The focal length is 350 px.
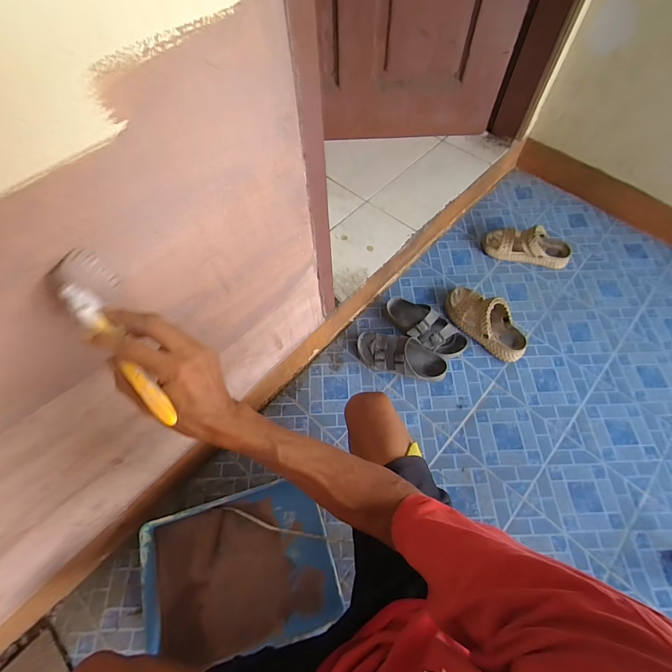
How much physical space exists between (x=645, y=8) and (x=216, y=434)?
1490 millimetres

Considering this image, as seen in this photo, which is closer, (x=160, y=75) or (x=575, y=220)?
(x=160, y=75)

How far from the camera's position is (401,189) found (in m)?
1.123

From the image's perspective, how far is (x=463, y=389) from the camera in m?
0.926

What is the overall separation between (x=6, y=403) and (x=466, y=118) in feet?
4.526

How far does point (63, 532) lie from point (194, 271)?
20.70 inches

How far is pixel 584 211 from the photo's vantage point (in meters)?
1.203

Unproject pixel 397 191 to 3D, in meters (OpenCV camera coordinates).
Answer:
(0.199, -0.466, 1.120)

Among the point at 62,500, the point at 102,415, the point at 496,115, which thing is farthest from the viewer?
the point at 496,115

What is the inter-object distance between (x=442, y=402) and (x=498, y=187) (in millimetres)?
877

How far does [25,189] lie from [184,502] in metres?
0.737

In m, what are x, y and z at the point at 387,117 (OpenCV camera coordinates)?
(0.173, -0.741, 1.174)

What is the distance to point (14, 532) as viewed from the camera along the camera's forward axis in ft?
1.673

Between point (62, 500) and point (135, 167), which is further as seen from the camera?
point (62, 500)

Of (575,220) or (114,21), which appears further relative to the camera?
(575,220)

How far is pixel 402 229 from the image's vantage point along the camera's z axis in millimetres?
1007

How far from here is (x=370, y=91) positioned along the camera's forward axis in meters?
1.105

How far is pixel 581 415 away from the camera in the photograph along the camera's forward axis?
900mm

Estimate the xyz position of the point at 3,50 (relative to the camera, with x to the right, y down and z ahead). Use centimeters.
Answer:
(-22.3, -19.1, 23.2)

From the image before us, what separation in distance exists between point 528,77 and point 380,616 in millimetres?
1421

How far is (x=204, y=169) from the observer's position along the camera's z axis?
38.6cm

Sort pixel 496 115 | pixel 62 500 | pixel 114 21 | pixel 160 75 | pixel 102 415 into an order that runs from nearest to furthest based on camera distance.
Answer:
pixel 114 21 → pixel 160 75 → pixel 102 415 → pixel 62 500 → pixel 496 115

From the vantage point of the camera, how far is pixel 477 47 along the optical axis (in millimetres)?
1008
